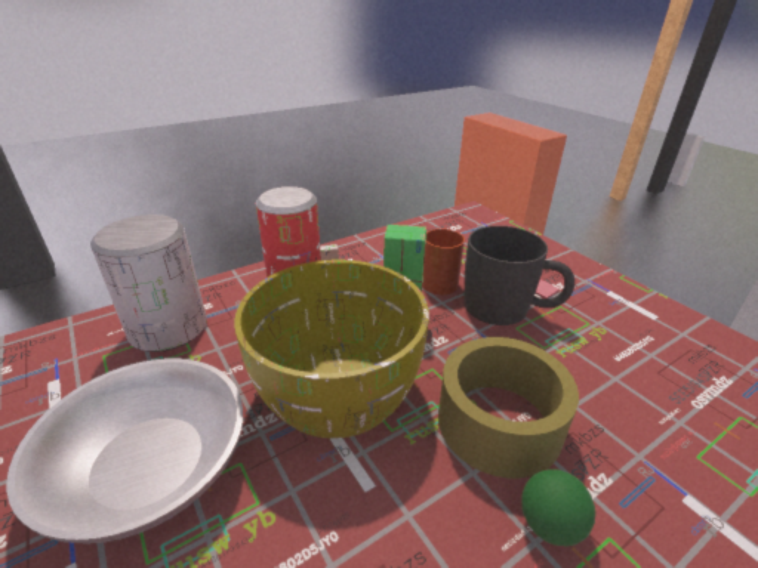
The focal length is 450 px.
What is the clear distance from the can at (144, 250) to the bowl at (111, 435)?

approximately 0.05 m

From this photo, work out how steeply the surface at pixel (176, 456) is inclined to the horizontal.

approximately 0 degrees

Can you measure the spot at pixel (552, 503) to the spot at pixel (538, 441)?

approximately 0.04 m

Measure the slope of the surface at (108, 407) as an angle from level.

approximately 40 degrees

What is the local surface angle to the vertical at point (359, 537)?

approximately 90 degrees

